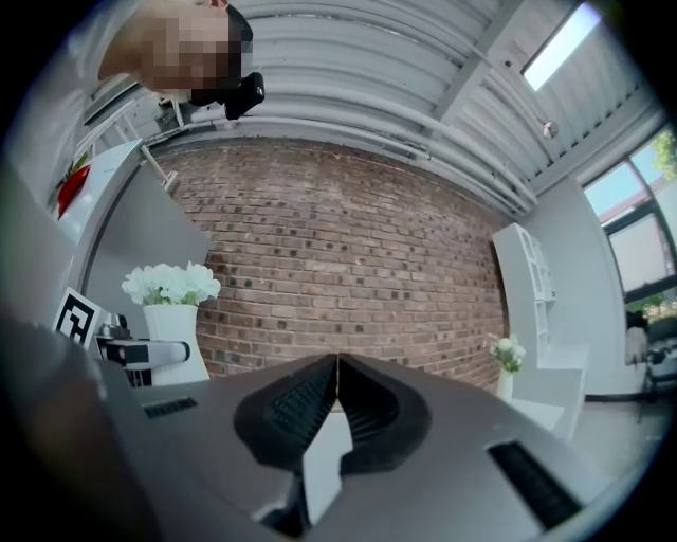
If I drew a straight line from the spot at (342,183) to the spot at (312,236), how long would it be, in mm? ~459 mm
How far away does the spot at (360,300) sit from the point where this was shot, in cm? ~78.2 cm
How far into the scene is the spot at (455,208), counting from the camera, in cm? ~120.1 cm
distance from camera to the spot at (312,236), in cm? ~82.9 cm
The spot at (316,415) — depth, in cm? ~8.1 cm
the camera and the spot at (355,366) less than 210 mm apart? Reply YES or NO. YES
